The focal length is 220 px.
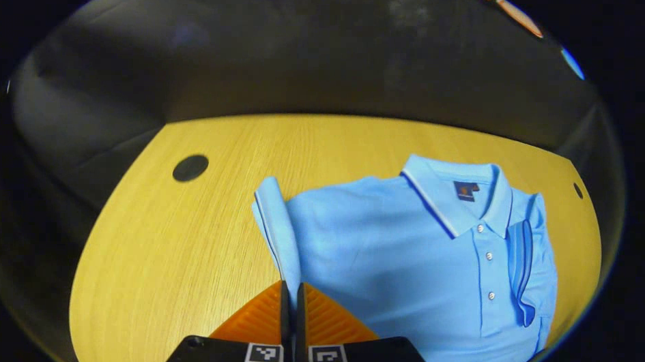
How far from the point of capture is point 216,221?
0.193 metres

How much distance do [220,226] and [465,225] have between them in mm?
250

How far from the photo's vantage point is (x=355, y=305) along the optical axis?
0.473 feet

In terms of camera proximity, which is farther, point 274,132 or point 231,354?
point 274,132

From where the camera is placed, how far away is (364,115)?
1.008ft

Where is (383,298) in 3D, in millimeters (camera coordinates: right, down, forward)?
(53, 106, 148)

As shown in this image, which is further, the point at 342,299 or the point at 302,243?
the point at 302,243

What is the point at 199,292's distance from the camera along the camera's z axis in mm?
141

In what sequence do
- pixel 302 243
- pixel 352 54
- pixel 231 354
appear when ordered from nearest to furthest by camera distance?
pixel 231 354 → pixel 302 243 → pixel 352 54

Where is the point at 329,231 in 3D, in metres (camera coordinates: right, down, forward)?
(0.007, 0.051, 0.190)

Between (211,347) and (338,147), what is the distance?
256 mm

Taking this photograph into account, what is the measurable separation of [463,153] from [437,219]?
153 millimetres

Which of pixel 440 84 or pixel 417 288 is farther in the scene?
pixel 440 84

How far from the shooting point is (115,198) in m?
0.206

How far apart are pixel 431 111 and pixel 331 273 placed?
0.959 feet

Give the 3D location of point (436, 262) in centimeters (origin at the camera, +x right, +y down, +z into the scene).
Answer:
(10.8, 8.2, 16.9)

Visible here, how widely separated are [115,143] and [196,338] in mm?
433

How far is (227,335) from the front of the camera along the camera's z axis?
6.6 cm

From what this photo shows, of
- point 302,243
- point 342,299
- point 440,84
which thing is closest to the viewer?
point 342,299

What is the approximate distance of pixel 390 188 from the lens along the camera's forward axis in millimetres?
226

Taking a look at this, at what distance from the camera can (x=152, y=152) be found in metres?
0.269

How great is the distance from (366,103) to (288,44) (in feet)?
0.458

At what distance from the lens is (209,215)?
0.645ft
